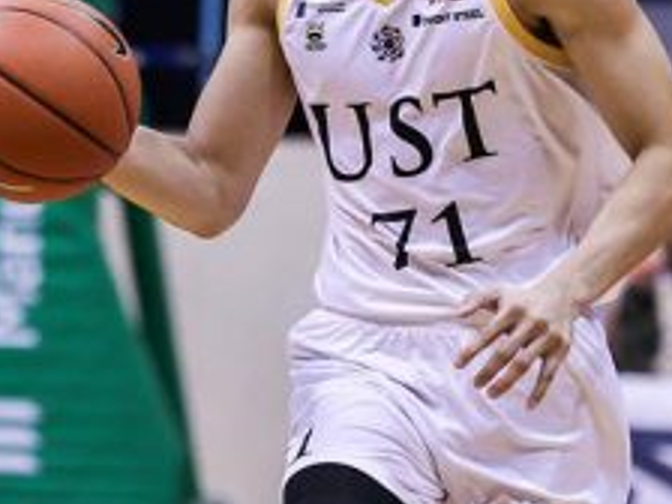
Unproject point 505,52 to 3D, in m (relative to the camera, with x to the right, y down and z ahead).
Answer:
(0.28, -0.33, 8.66)

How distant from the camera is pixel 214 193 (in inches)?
354

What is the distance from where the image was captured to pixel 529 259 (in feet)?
28.8

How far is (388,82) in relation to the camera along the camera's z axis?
28.6ft

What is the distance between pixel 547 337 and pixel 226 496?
39.3 ft

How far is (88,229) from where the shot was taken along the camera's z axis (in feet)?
61.2

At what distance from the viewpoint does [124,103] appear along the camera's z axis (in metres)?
8.37

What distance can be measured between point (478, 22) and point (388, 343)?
0.57m

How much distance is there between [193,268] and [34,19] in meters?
11.5

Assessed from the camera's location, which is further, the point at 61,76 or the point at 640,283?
the point at 640,283

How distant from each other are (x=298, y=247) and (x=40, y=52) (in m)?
11.5

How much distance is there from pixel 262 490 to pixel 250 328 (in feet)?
2.13

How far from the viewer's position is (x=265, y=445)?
19.7 meters

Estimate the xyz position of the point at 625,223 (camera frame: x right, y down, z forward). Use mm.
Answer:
(460, -45, 8207)

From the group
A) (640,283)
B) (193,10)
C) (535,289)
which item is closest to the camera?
(535,289)

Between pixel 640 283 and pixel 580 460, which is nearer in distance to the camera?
pixel 580 460

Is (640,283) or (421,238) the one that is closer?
(421,238)

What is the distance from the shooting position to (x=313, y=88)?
8879 mm

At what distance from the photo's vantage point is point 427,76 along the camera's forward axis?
28.5 feet

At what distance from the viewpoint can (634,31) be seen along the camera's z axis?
27.7 ft

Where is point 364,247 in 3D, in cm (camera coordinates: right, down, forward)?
(5, -1, 887)

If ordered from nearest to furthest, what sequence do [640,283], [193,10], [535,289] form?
[535,289] < [640,283] < [193,10]

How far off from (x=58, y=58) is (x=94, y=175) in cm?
24
